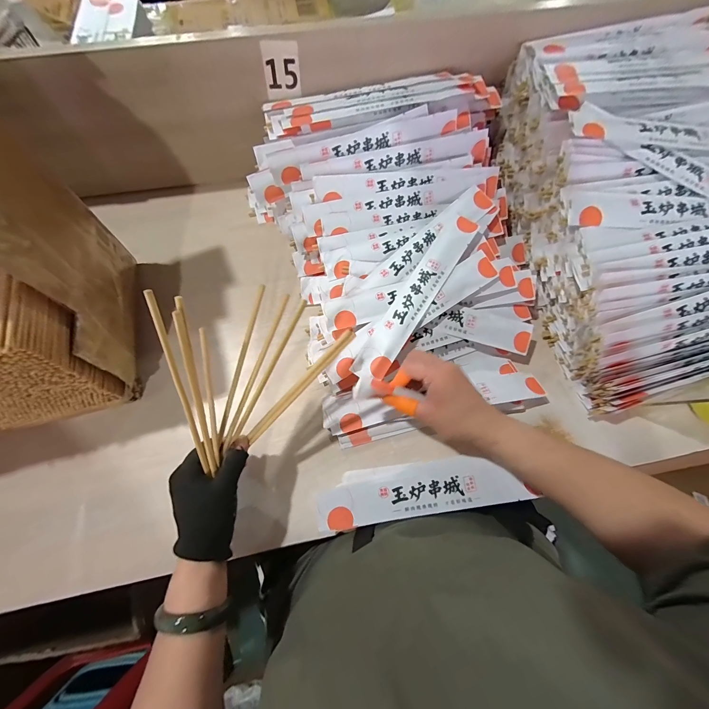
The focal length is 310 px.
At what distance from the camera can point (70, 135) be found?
1.538 feet

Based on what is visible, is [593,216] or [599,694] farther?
[593,216]

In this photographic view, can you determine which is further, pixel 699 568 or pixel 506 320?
pixel 506 320

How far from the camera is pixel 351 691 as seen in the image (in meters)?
0.19

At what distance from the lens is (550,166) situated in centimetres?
42.7

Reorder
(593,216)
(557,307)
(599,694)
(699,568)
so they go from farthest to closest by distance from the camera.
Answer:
(557,307)
(593,216)
(699,568)
(599,694)

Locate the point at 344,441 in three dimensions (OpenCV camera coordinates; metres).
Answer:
(-0.014, 0.122, 0.435)

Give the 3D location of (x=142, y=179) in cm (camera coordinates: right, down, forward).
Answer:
(-37.1, -30.7, 54.4)

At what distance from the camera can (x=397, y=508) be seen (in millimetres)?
379

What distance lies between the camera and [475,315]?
443 millimetres

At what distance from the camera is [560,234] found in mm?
424

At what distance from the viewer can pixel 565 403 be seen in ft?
1.47

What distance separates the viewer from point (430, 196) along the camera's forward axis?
18.34 inches

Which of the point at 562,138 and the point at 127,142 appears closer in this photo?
the point at 562,138

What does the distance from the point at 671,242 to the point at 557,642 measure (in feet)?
1.50

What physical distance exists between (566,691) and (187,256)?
652 mm

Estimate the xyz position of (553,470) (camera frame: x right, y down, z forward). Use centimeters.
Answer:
(19.8, 11.5, 30.9)

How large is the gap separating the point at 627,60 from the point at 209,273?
0.69m

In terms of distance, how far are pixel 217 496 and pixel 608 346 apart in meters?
0.49

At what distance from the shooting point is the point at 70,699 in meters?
0.66

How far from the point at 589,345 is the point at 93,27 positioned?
92.0 cm

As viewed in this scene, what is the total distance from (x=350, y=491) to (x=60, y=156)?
0.66 m

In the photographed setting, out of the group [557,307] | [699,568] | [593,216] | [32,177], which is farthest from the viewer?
[557,307]
